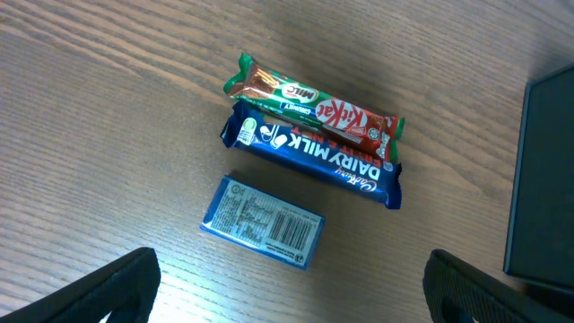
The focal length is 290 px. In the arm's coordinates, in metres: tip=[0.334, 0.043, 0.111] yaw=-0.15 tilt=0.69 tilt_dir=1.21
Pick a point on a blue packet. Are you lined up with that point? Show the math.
Blue packet: at (249, 218)
Going straight down, the gripper lands at: (261, 244)
Offset right in the picture ≈ -0.008 m
Offset up in the picture ≈ 0.017 m
Picture right, in the arm's axes = (cos(yaw), sin(yaw)) = (cos(-0.15), sin(-0.15)) = (0.989, -0.149)
Picture up, in the arm's axes = (-sin(yaw), cos(yaw)) = (0.149, 0.989)
Move = offset right * picture right + offset up * picture up = -0.008 * (0.989, -0.149) + 0.017 * (0.149, 0.989) = (-0.005, 0.018) m
Goal = tip + move = (0.334, 0.043) + (-0.005, 0.018) = (0.329, 0.061) m
Length of the move = sqrt((-0.005)^2 + 0.018^2) = 0.019 m
Lined up (within 0.02 m)? 0.019 < 0.02, so yes
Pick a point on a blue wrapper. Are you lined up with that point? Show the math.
Blue wrapper: at (257, 134)
Going straight down, the gripper lands at: (261, 244)
Offset right in the picture ≈ -0.004 m
Offset up in the picture ≈ 0.077 m
Picture right, in the arm's axes = (cos(yaw), sin(yaw)) = (cos(-0.15), sin(-0.15)) = (0.989, -0.149)
Picture up, in the arm's axes = (-sin(yaw), cos(yaw)) = (0.149, 0.989)
Move = offset right * picture right + offset up * picture up = -0.004 * (0.989, -0.149) + 0.077 * (0.149, 0.989) = (0.008, 0.077) m
Goal = tip + move = (0.334, 0.043) + (0.008, 0.077) = (0.342, 0.120) m
Length of the move = sqrt(0.008^2 + 0.077^2) = 0.077 m
Lined up (within 0.02 m)? 0.077 >= 0.02, so no
